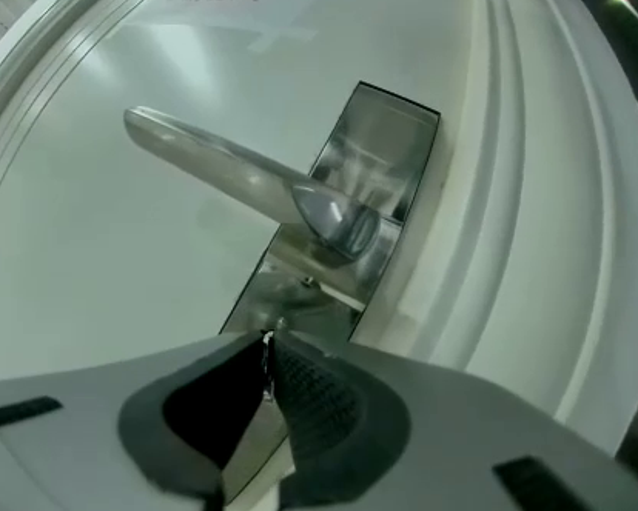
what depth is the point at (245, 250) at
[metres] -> 0.141
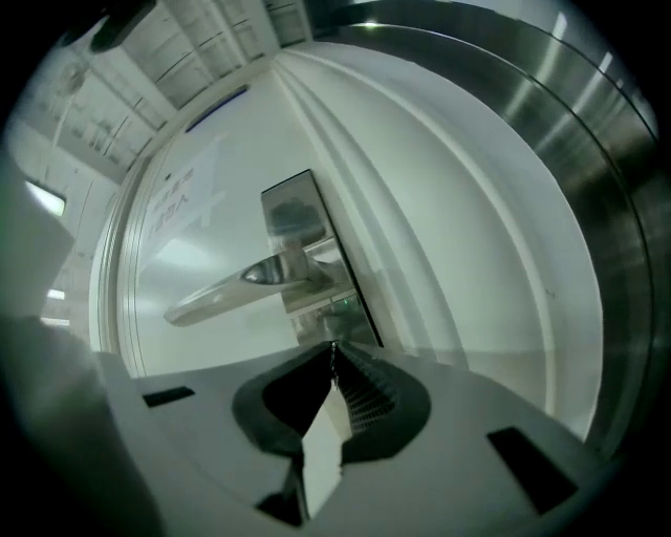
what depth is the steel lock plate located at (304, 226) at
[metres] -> 0.155
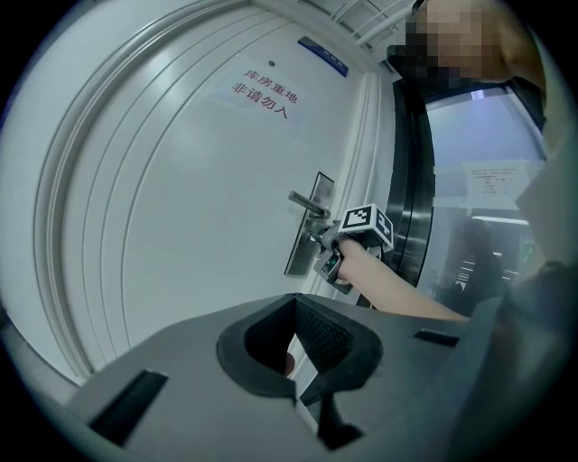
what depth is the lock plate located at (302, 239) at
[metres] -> 0.399
